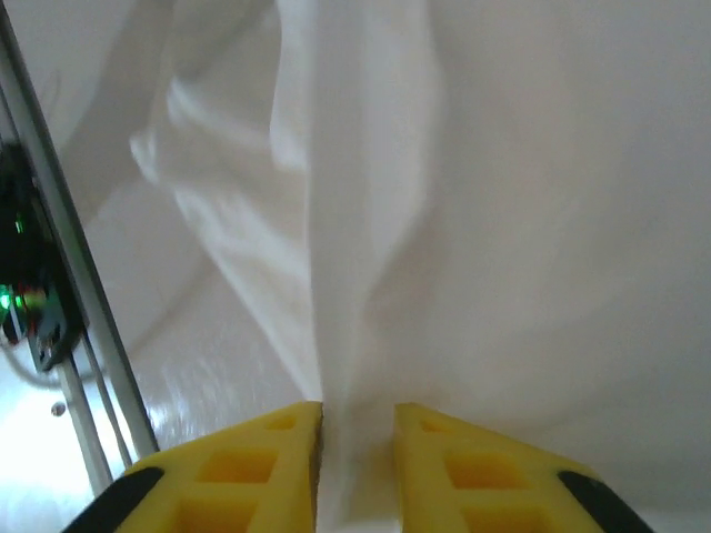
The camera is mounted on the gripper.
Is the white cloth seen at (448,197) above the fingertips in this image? Yes.
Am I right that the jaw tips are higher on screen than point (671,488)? Yes.
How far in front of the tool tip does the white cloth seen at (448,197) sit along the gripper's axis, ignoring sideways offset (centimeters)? 6.3cm.
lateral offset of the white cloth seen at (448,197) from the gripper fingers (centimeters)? 2.8cm to the right.
